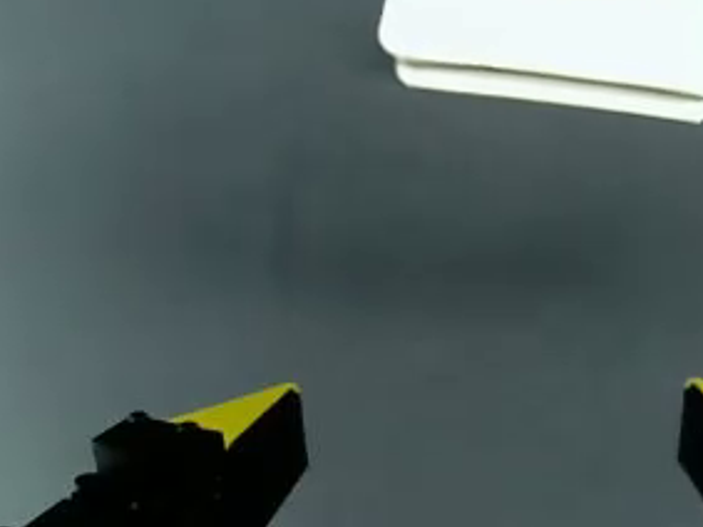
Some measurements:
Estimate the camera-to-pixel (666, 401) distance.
11.2 in
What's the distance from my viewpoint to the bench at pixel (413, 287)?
12.6 in
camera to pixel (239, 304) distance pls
14.0 in
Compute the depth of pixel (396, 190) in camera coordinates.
12.5 in
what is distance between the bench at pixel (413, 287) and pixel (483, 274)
1.7 in
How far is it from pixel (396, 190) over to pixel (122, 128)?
8.7 in
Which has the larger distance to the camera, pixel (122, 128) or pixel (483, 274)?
Pixel (122, 128)
